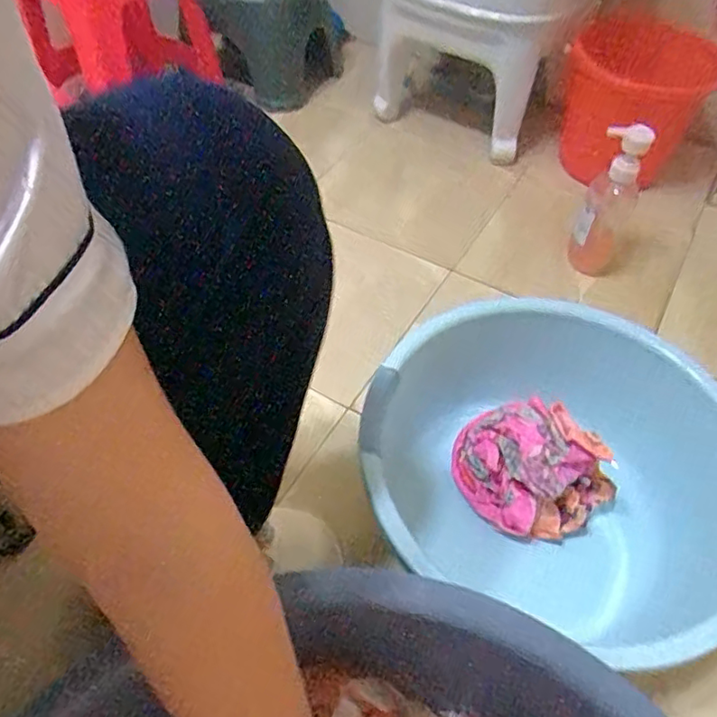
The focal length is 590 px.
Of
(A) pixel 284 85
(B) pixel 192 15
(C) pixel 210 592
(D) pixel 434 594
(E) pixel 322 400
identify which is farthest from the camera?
(A) pixel 284 85

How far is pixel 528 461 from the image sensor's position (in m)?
0.572

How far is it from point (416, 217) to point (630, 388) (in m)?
0.678

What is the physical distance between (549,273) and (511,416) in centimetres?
46.2

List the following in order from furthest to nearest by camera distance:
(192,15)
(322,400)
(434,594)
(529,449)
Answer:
(192,15) > (322,400) > (529,449) > (434,594)

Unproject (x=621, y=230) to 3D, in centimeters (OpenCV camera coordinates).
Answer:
(40.3, -19.5, 89.8)

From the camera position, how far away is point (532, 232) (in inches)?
39.75

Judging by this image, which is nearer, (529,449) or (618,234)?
(529,449)

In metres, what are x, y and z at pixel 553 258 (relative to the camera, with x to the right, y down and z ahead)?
(0.324, -0.166, 0.977)

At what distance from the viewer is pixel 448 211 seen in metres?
1.120

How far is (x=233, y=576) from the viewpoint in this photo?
27.1cm

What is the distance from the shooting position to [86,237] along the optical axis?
21.3 centimetres

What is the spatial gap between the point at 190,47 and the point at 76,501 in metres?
0.982

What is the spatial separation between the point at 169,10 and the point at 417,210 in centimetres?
56.3

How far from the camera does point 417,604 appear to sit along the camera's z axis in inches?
16.13

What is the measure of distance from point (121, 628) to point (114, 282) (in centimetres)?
16.0

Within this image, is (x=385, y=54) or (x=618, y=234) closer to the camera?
(x=618, y=234)

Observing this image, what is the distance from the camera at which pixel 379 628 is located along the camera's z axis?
41.3 centimetres

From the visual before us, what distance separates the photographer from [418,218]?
119.6 centimetres

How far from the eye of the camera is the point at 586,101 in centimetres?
95.1

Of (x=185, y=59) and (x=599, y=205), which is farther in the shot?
(x=185, y=59)

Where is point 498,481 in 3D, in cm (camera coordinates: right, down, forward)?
(14.8, 13.1, 62.4)

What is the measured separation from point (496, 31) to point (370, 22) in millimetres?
298
